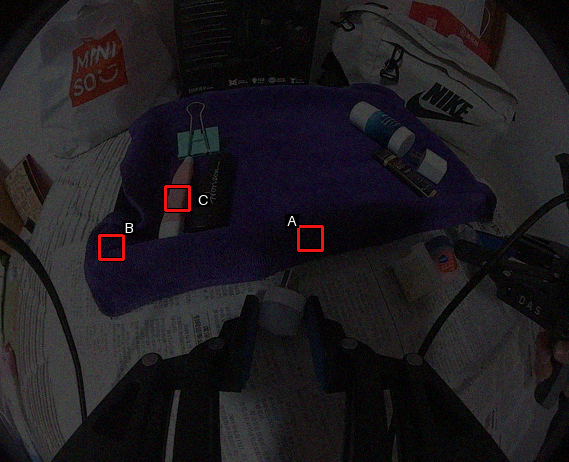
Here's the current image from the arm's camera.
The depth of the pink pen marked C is 14.4 cm.
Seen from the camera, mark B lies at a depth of 9.8 cm.
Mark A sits 12.0 cm from the camera.
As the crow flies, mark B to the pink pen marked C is 6.2 cm.
